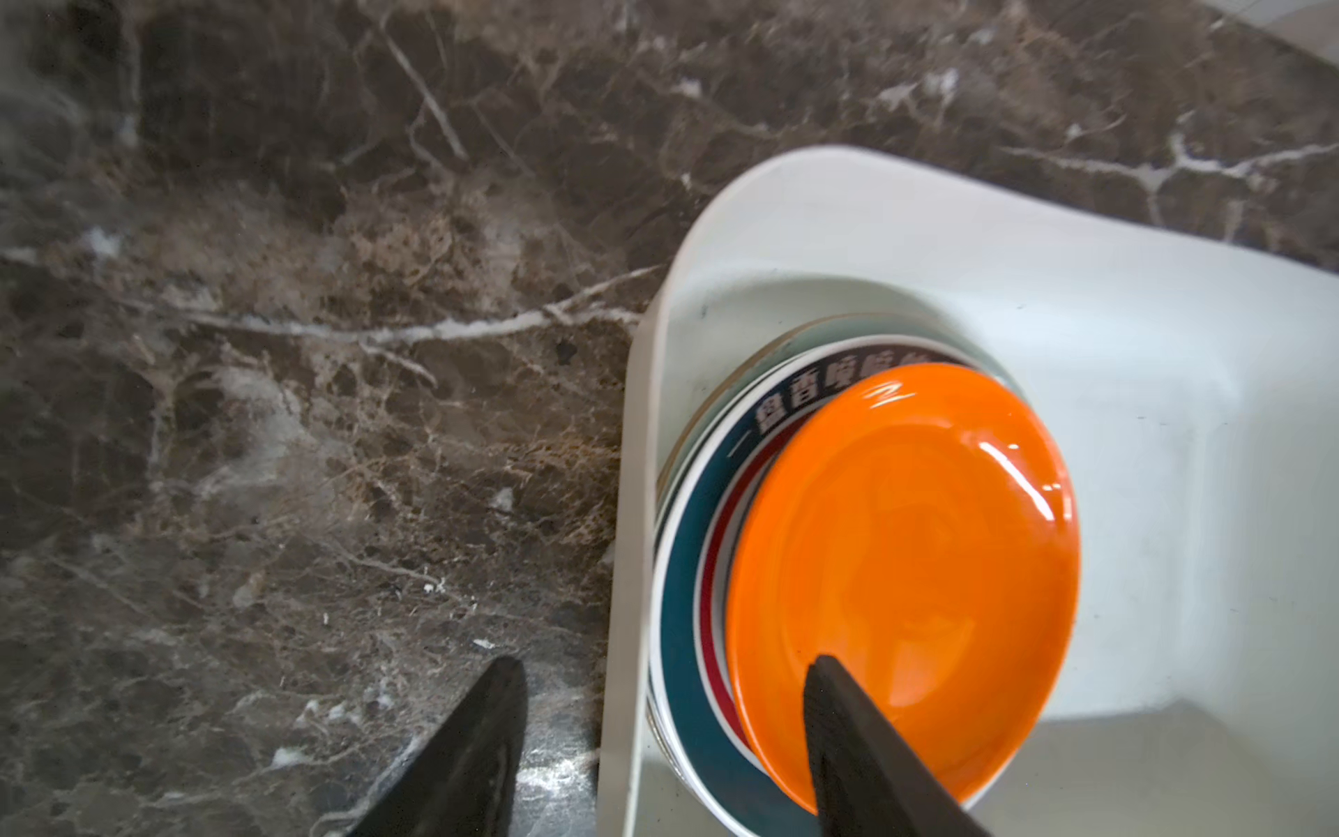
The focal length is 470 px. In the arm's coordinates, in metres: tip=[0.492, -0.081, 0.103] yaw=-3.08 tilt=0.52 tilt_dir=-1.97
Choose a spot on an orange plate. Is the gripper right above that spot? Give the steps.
Orange plate: pixel (909, 553)
Where the gripper would land: (600, 559)
Offset right in the image ≈ 0.110 m
Offset up in the image ≈ 0.003 m
Image right, in the arm's axes = (cos(yaw), sin(yaw)) = (cos(-3.08), sin(-3.08)) = (-0.998, -0.062)
Image up, in the arm's axes = (-sin(yaw), cos(yaw)) = (0.062, -0.998)
Move = offset right * image right + offset up * image up = 0.110 * (-0.998, -0.062) + 0.003 * (0.062, -0.998) = (-0.110, -0.010) m
New position = tip + move = (0.492, -0.081) + (-0.110, -0.010) = (0.382, -0.091) m
Length of the move = sqrt((-0.110)^2 + (-0.010)^2) = 0.110 m
Lined up (within 0.02 m)? 0.110 >= 0.02, so no
